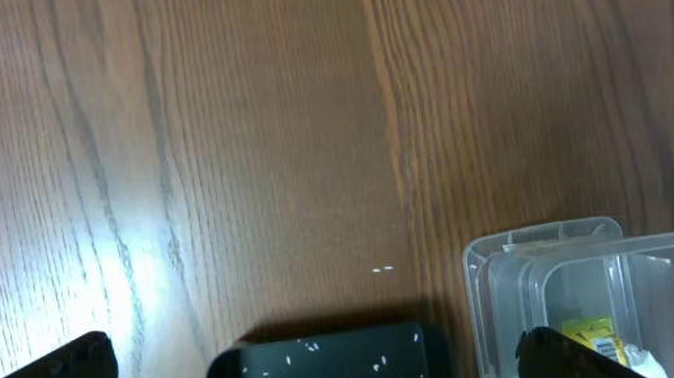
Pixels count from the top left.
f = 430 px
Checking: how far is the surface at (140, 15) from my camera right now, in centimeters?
35.5
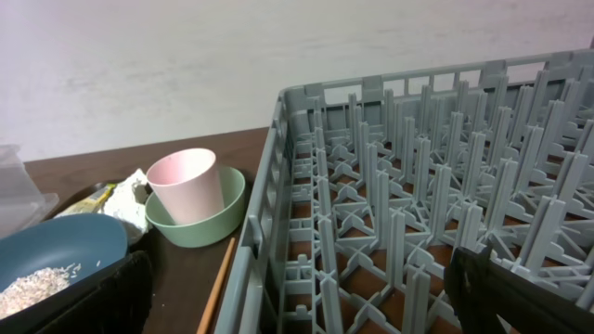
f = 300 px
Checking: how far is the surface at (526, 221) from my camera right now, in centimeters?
30.0
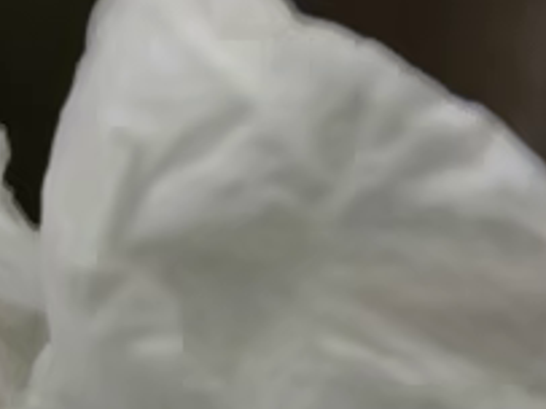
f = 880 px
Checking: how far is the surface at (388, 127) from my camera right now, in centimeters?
7.7
